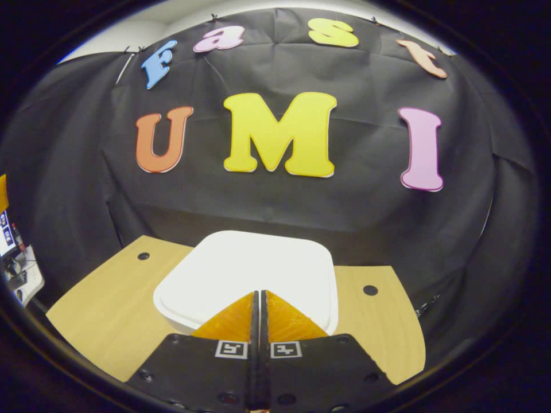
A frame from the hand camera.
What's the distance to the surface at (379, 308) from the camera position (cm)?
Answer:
The depth is 39.0 cm.
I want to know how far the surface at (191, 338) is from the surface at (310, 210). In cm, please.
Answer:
Estimated: 51.9 cm.
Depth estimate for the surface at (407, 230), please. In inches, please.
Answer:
Its depth is about 20.3 in.
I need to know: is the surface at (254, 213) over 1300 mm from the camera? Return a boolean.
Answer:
False
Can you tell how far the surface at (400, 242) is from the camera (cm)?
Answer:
The depth is 53.6 cm.
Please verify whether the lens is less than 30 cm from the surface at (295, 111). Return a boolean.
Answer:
False
